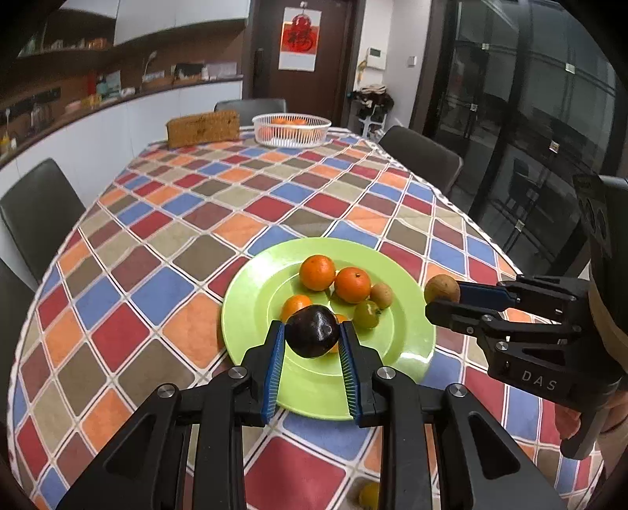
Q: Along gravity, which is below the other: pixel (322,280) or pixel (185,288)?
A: pixel (185,288)
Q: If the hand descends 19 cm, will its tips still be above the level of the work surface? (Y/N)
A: N
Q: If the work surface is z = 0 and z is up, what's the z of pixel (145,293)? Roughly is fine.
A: 0 cm
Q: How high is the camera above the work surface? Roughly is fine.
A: 21 cm
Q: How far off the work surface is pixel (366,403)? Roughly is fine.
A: 13 cm
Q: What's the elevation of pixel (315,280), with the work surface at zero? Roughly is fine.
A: 3 cm
